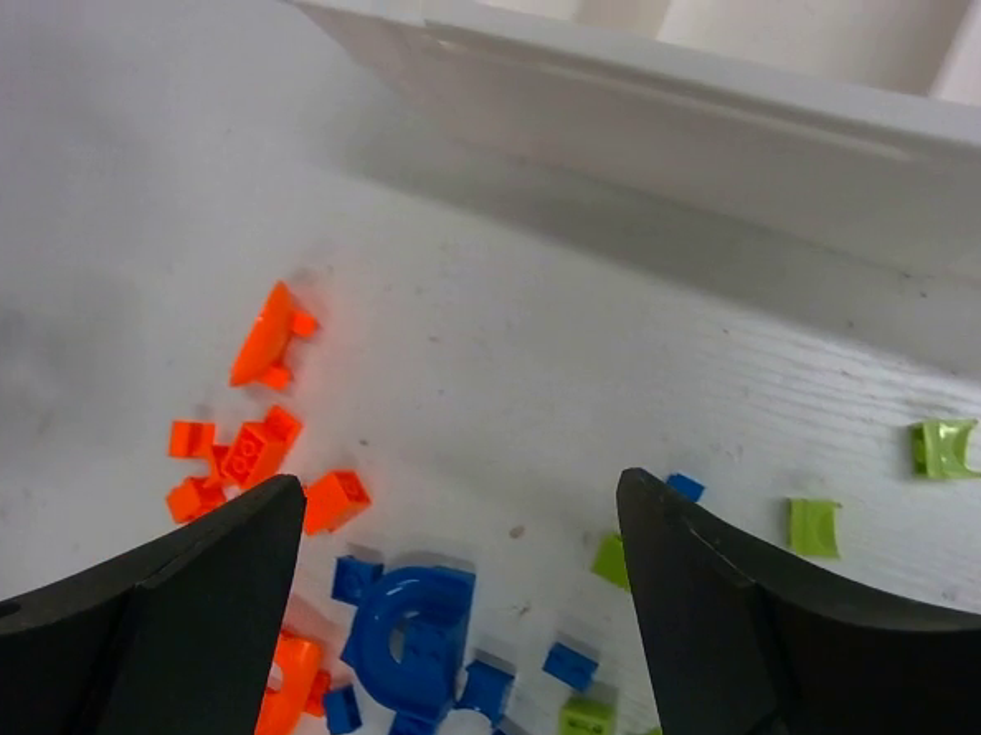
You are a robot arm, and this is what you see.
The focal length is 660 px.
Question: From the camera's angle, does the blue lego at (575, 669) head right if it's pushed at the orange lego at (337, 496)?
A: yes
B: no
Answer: B

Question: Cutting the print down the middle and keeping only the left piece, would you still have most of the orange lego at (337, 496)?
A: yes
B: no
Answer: A

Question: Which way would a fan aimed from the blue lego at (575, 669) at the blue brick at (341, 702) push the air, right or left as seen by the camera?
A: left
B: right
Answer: A

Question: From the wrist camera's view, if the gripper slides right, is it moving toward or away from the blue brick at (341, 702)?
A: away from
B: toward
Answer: A

